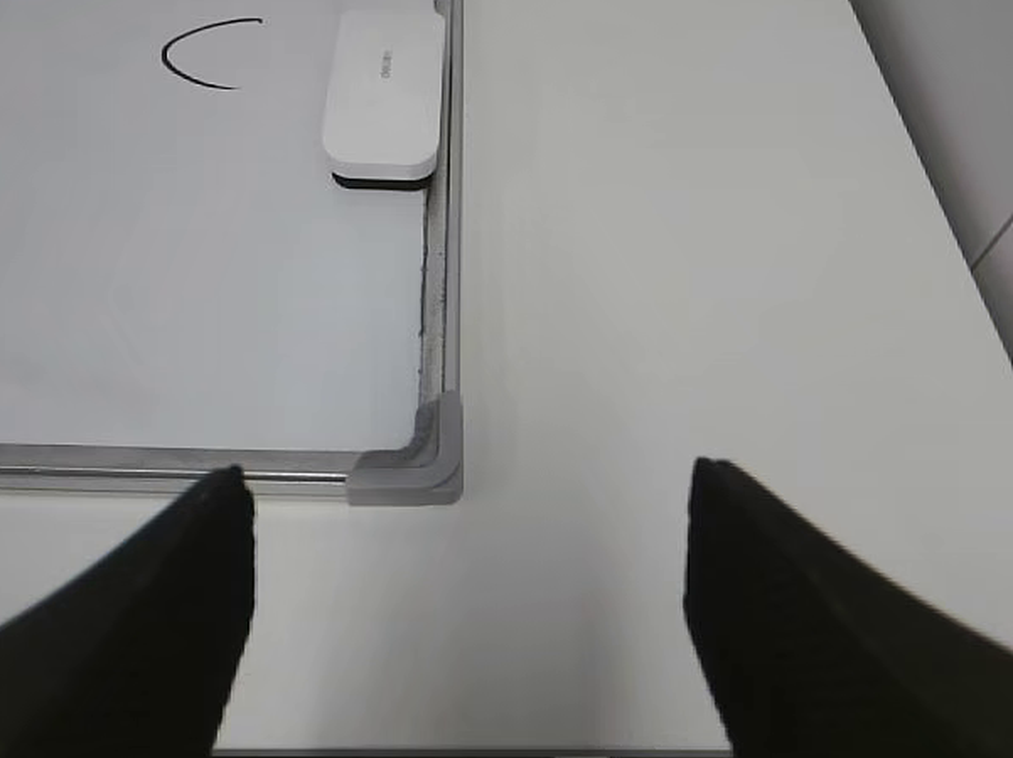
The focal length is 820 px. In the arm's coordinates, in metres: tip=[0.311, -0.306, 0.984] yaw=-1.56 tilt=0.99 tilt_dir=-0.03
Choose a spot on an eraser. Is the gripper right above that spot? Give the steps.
Eraser: at (385, 91)
Spot straight below the gripper: (424, 732)
Error right in the picture: about -0.027 m
Error up in the picture: about 0.319 m
Picture right, in the arm's axes = (cos(yaw), sin(yaw)) = (cos(-1.56), sin(-1.56)) = (0.011, -1.000)
Picture up, in the arm's axes = (-sin(yaw), cos(yaw)) = (1.000, 0.011)
Move = error right * picture right + error up * picture up = -0.027 * (0.011, -1.000) + 0.319 * (1.000, 0.011) = (0.319, 0.031) m
Goal = tip + move = (0.311, -0.306) + (0.319, 0.031) = (0.630, -0.275) m
Distance to move = sqrt(0.319^2 + 0.031^2) = 0.321 m
Lined up (within 0.02 m)? 0.321 >= 0.02, so no
